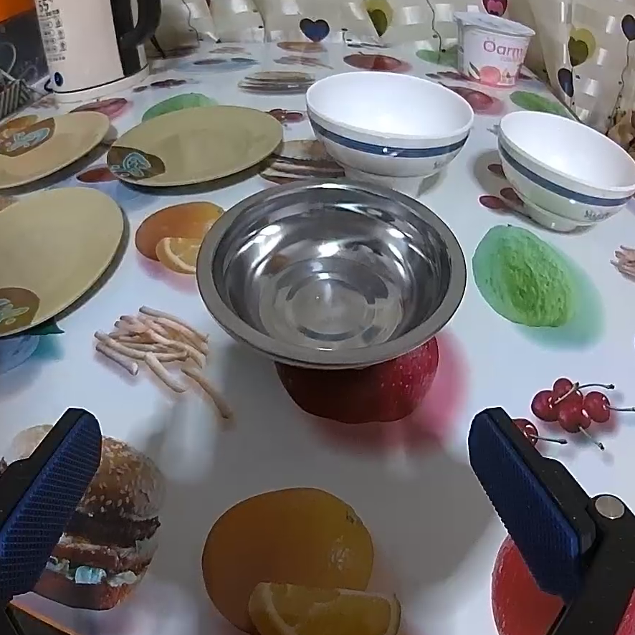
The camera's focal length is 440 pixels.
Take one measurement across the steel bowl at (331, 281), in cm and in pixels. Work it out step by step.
Actual size: about 12.8 cm
Edge pixels: (196, 274), (466, 274)
Size in the image = 466 - 196 = 270 px
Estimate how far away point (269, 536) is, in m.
0.15
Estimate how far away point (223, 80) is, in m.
0.51
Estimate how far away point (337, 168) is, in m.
0.34
